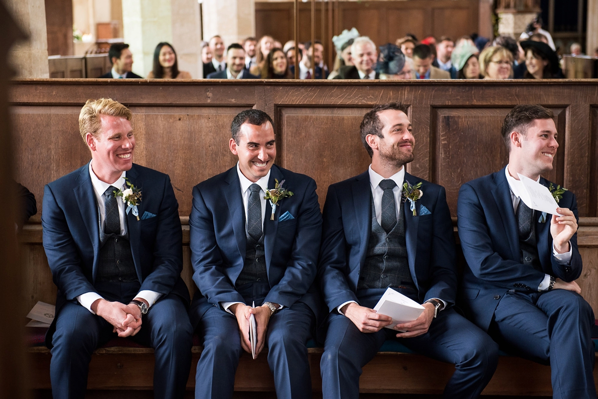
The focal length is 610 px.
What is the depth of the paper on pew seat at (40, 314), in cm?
327.5
